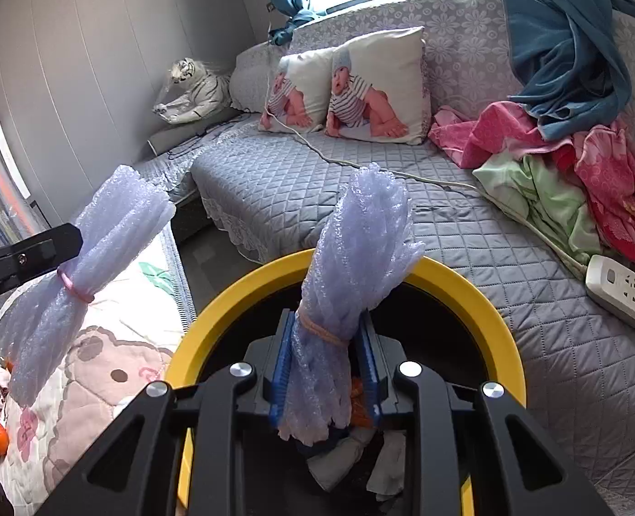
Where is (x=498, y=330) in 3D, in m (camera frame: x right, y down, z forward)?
(0.124, 0.052, 0.159)

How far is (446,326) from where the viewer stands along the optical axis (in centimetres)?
20.7

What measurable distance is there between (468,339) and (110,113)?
2.419m

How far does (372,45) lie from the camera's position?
2.135 ft

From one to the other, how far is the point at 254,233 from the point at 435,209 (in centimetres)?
42.0

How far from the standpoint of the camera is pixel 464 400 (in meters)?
0.067

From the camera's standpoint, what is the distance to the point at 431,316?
0.221 metres

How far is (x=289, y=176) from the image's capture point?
0.674 m

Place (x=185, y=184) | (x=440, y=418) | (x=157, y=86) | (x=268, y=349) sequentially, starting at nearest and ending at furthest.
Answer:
1. (x=440, y=418)
2. (x=268, y=349)
3. (x=185, y=184)
4. (x=157, y=86)

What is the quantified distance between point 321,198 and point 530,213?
0.394 metres

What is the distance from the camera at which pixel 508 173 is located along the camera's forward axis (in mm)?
351

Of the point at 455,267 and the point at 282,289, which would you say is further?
the point at 455,267

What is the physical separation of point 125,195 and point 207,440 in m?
0.140

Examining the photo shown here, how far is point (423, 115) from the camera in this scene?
0.672 meters

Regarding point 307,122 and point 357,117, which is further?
point 307,122

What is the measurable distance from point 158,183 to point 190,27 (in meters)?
1.533

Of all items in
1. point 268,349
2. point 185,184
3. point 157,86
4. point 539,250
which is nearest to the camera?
point 268,349

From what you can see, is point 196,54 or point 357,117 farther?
point 196,54

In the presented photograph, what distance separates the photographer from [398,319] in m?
0.247

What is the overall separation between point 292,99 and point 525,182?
0.914 meters

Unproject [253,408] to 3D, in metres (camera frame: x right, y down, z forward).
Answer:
(-0.017, 0.041, 0.067)

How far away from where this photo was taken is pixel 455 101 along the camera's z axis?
65.7 centimetres

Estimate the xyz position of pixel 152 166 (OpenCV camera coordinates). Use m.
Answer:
(-1.008, -0.539, 1.417)
